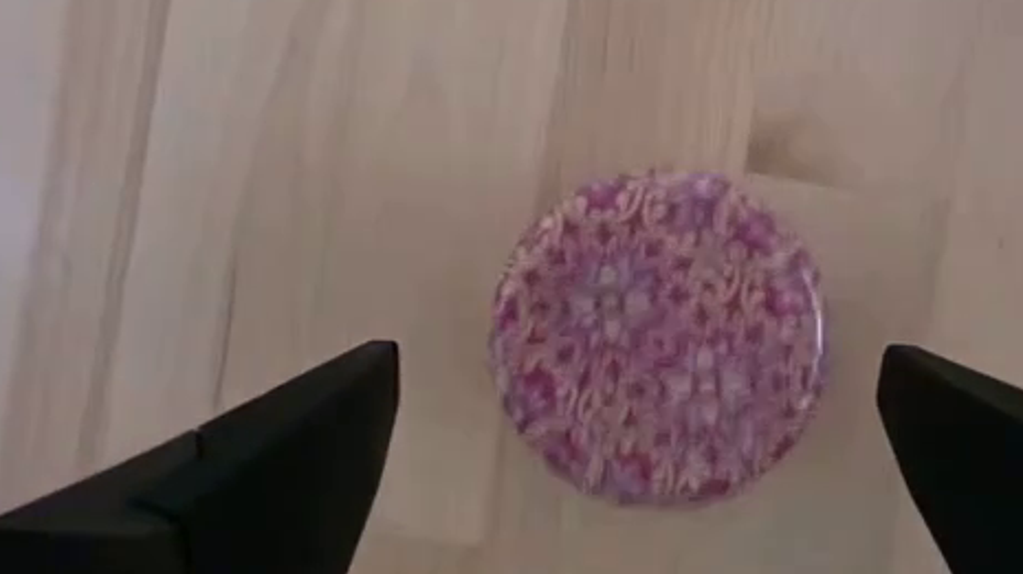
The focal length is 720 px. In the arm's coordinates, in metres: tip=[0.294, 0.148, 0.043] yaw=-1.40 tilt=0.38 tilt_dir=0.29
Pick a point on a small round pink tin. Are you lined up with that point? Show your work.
Small round pink tin: at (663, 337)
Going straight down, the gripper lands at: (643, 365)
Gap right in the picture ~ 0.003 m
Gap up in the picture ~ 0.006 m
Picture right, in the arm's axes = (cos(yaw), sin(yaw)) = (cos(-1.40), sin(-1.40)) = (0.170, -0.985)
Picture up, in the arm's axes = (-sin(yaw), cos(yaw)) = (0.985, 0.170)
Move = gap right * picture right + gap up * picture up = 0.003 * (0.170, -0.985) + 0.006 * (0.985, 0.170) = (0.006, -0.002) m
Goal = tip + move = (0.294, 0.148) + (0.006, -0.002) = (0.300, 0.146) m
Length of the move = sqrt(0.006**2 + (-0.002)**2) = 0.006 m
Lined up (within 0.02 m)? 0.006 < 0.02, so yes
